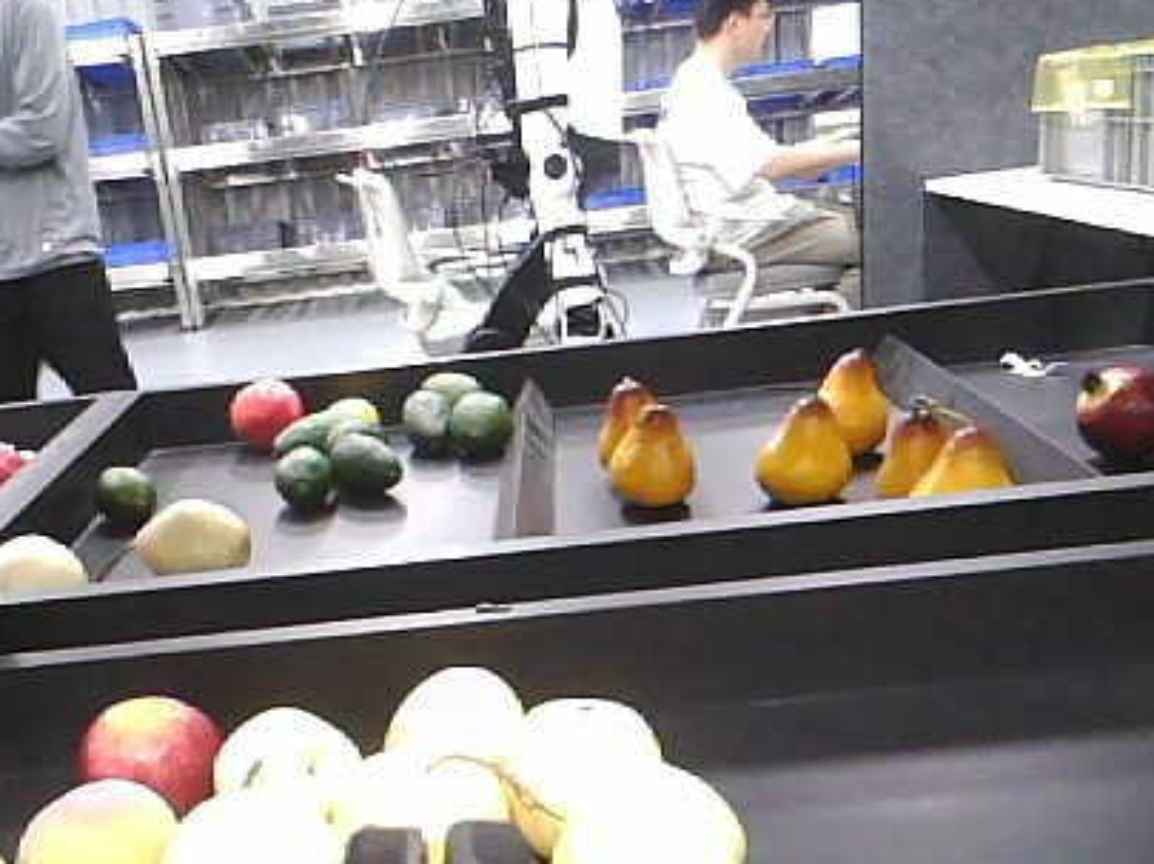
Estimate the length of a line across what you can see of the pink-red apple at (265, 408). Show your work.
True size ≈ 7.9 cm
Endpoints: (238, 435), (289, 385)
Apparent size = √((289 − 238)² + (435 − 385)²) = 71 px
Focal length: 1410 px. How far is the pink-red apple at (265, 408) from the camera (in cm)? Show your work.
Distance from the camera = focal length × true size ÷ apparent size = 1410 × 7.9 ÷ 71 = 156.9 cm
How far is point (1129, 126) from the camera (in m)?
2.312
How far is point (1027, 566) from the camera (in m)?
0.809
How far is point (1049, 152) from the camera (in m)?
2.616
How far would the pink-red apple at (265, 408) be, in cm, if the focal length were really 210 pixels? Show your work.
Distance from the camera = focal length × true size ÷ apparent size = 210 × 7.9 ÷ 71 = 23.4 cm
